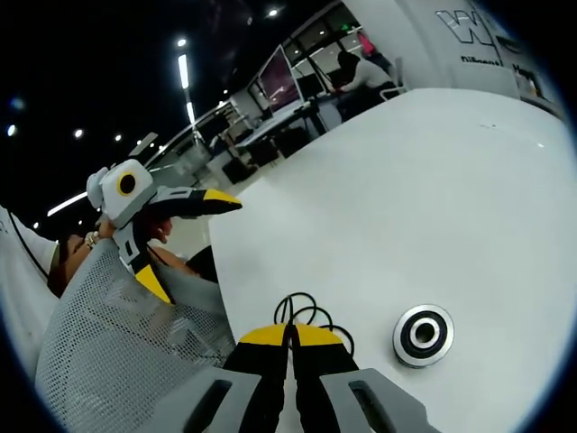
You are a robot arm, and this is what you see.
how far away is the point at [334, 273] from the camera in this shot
Approximately 0.6 feet.

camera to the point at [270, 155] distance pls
Approximately 11.1 feet.

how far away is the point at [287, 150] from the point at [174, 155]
Approximately 12.7 feet.

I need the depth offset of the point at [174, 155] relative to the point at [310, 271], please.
Approximately 13.8 feet.

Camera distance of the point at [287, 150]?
Approximately 8.5 feet.

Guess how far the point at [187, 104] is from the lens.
Approximately 11.3 feet.

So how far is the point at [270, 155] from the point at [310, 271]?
Approximately 11.6 feet.

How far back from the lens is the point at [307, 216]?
Approximately 0.9 feet.

